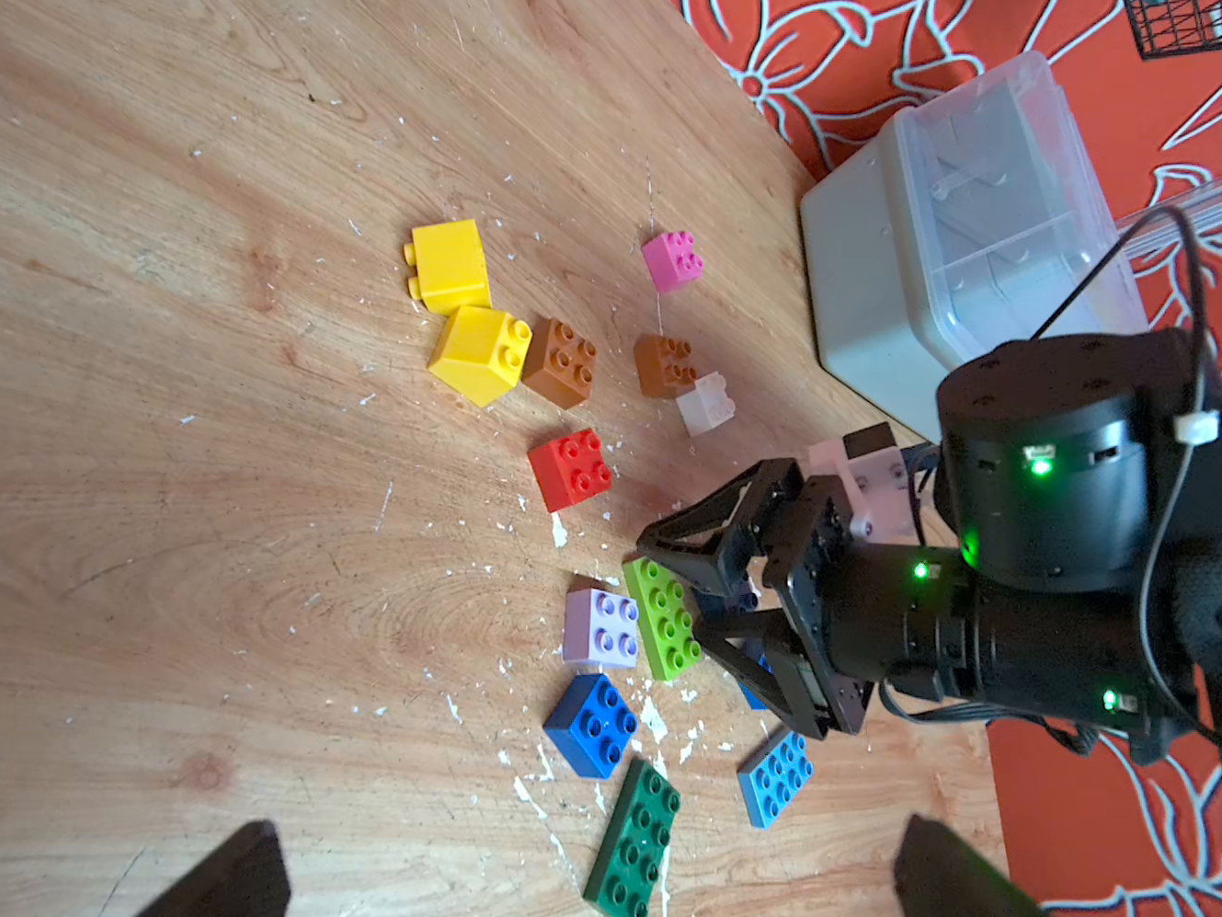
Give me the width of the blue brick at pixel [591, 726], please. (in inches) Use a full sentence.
The true width of the blue brick at pixel [591, 726] is 1.5 in.

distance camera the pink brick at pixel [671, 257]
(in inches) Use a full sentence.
In this image, the depth of the pink brick at pixel [671, 257] is roughly 16.4 in.

